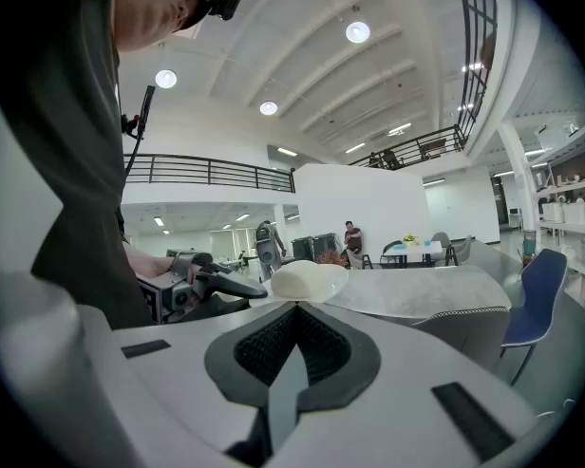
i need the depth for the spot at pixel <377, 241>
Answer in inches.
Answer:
129.3 inches.
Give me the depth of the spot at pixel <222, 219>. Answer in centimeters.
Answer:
557.4 centimeters.
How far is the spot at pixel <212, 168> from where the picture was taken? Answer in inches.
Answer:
141.3 inches.
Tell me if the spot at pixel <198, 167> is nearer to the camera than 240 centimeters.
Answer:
No.
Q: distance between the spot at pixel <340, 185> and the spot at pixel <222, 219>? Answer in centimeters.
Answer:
464.9 centimeters.
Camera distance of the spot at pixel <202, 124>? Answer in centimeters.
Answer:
343.3 centimeters.
